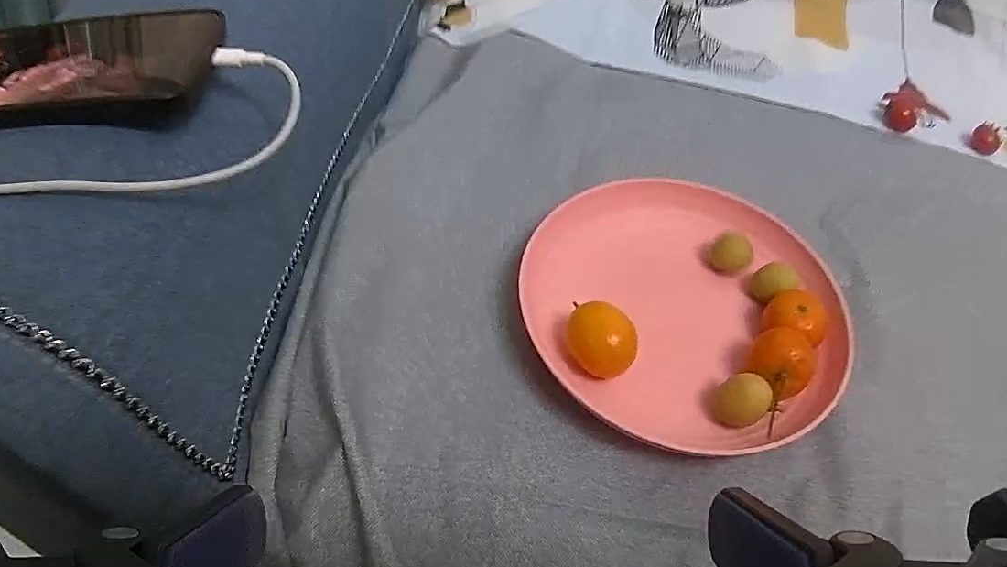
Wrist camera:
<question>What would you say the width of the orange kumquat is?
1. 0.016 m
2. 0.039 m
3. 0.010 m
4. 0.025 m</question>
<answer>2</answer>
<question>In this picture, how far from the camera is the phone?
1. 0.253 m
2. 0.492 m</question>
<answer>1</answer>
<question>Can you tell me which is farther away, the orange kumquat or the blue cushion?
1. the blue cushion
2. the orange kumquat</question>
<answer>2</answer>
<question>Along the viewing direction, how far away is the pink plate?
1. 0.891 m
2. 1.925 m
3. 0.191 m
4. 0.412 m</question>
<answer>4</answer>
